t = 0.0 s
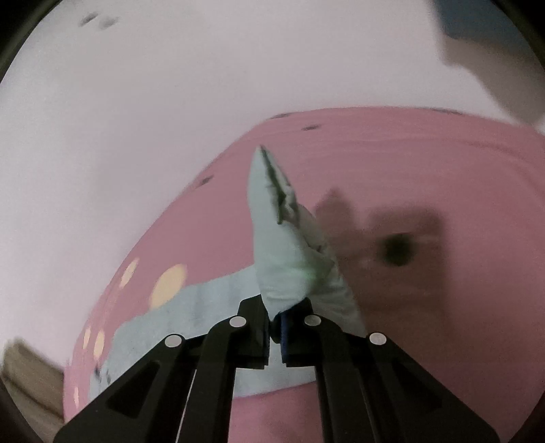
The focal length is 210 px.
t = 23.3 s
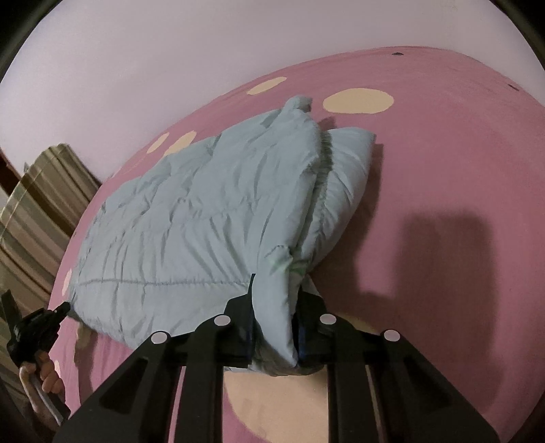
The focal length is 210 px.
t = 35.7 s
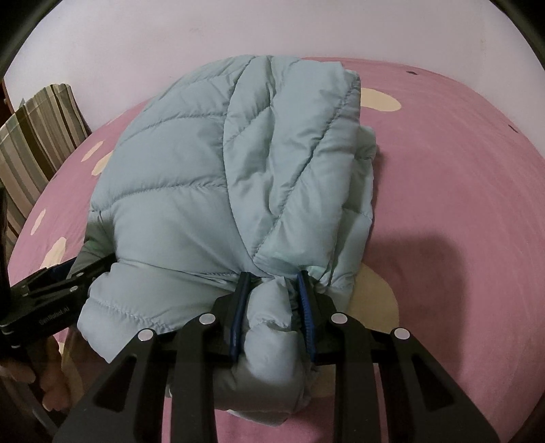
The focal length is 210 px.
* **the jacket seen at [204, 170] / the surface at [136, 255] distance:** 69 mm.
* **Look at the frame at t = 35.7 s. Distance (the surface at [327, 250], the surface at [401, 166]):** 134 mm.
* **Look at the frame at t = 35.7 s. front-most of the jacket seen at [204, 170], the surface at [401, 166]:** The jacket seen at [204, 170].
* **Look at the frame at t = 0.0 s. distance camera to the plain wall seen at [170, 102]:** 560 mm.
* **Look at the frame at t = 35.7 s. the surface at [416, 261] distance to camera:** 118 mm.
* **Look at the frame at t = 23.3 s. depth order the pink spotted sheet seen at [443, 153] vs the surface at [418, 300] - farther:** The pink spotted sheet seen at [443, 153].
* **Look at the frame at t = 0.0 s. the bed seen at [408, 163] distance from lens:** 276 mm.
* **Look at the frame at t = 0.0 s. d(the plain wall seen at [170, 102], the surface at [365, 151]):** 658 mm.
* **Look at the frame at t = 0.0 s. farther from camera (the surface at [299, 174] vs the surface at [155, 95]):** The surface at [155, 95].
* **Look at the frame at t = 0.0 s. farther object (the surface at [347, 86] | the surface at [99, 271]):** The surface at [99, 271].
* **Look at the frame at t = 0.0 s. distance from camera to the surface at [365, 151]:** 350 mm.
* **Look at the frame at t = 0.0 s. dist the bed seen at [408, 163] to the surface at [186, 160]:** 692 mm.
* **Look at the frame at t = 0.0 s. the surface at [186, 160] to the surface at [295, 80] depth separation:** 106 mm.
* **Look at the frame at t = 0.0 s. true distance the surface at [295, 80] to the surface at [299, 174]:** 444 mm.
